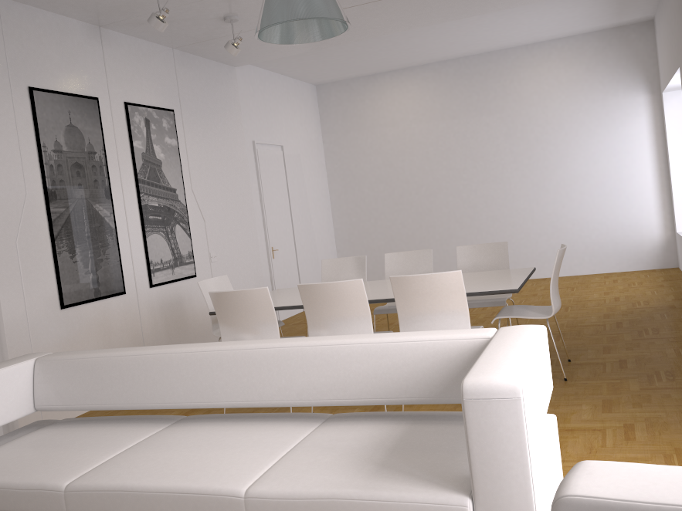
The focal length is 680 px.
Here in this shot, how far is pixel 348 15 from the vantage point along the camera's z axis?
6816 mm

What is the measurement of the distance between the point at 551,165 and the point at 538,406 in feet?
27.9

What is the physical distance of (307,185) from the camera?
10651 mm

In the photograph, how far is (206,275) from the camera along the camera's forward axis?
7.53 metres

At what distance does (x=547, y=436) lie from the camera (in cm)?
242

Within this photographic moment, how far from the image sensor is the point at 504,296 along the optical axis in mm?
6055

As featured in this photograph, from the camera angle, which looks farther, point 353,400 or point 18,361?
point 18,361

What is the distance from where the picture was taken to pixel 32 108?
17.9 feet

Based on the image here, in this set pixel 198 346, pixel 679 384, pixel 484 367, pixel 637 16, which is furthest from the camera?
pixel 637 16

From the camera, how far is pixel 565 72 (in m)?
9.88

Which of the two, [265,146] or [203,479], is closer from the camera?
[203,479]

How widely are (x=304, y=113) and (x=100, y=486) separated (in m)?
8.86

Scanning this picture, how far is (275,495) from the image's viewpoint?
7.29ft

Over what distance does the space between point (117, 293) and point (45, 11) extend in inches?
96.1

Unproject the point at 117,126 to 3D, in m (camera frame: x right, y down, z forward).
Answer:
(-2.07, -1.20, 6.39)

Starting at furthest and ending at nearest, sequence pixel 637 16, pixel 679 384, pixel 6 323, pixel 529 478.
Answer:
pixel 637 16 > pixel 6 323 > pixel 679 384 > pixel 529 478

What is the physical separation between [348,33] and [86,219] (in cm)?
352

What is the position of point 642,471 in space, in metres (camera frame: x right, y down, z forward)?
(0.55, 0.40, 1.25)

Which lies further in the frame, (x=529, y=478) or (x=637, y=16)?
(x=637, y=16)

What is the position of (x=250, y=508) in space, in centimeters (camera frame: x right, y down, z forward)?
(-29, 82, 225)

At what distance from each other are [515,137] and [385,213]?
237cm

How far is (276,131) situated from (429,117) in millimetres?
2497

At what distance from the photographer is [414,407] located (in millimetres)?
4662
